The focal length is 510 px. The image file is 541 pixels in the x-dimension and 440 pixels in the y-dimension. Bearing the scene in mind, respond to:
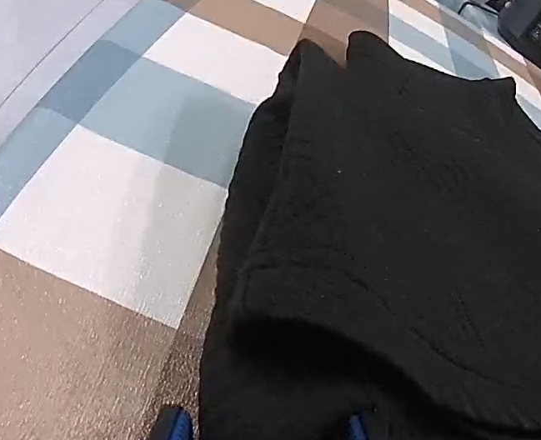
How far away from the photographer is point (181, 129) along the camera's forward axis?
0.770 feet

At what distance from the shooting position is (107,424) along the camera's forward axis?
13.3cm

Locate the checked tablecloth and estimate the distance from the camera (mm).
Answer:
(17, 350), 137 mm

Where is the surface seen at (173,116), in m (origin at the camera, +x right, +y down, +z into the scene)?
(-0.045, -0.050, 0.239)

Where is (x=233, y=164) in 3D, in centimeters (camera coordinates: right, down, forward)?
(-1.6, -2.5, 23.2)

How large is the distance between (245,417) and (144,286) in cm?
7.0

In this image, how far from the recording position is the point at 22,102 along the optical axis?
0.975m

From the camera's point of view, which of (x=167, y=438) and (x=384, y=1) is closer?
(x=167, y=438)

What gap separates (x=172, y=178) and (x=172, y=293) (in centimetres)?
5.7

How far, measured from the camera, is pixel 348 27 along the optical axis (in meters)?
0.412

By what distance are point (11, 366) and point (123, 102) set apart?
13.9cm

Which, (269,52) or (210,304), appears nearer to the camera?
(210,304)

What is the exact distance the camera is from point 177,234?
0.192 metres

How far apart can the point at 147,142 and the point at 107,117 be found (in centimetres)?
2.3

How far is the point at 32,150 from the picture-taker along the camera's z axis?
19.1 cm

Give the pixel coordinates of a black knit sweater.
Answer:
[451,232]

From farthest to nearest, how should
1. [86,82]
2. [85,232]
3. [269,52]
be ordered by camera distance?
[269,52]
[86,82]
[85,232]

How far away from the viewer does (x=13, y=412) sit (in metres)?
0.124

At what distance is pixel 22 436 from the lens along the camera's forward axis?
0.121 meters
